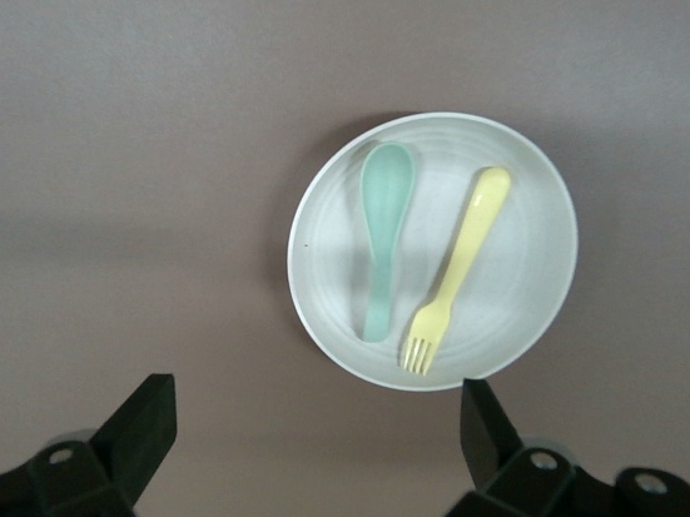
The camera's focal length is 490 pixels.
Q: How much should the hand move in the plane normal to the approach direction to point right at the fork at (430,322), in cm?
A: To line the gripper up with the fork at (430,322) in its own frame, it should move 7.0 centimeters right and 2.9 centimeters down.
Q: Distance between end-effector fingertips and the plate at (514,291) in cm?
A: From the end effector fingertips to the plate at (514,291) it is 24.0 centimeters.
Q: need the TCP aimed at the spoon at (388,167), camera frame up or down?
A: In the wrist camera image, pointing straight at the spoon at (388,167) requires the gripper to move up.
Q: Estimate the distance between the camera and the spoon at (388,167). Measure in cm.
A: The range from the camera to the spoon at (388,167) is 31.4 centimeters.
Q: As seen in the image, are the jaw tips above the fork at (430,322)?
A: No.
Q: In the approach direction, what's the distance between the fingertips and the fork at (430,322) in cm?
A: Along the tool axis, the fork at (430,322) sits beyond the tool tip by 19.3 centimeters.
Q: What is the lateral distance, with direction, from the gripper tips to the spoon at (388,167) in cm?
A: With respect to the gripper tips, the lateral displacement of the spoon at (388,167) is 3.5 centimeters right.
